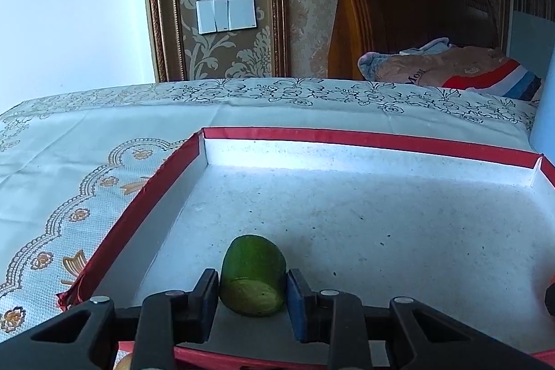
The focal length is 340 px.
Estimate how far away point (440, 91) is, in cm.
48.7
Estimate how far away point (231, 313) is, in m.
0.167
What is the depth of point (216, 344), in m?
0.152
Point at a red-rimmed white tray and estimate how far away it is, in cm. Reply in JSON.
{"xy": [468, 230], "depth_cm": 20.3}
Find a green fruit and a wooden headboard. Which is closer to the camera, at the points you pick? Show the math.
Green fruit: at (251, 287), depth ~ 13.8 cm
Wooden headboard: at (392, 5), depth ~ 107.4 cm
Compare the depths: 13.8 < 107.4
Answer: green fruit
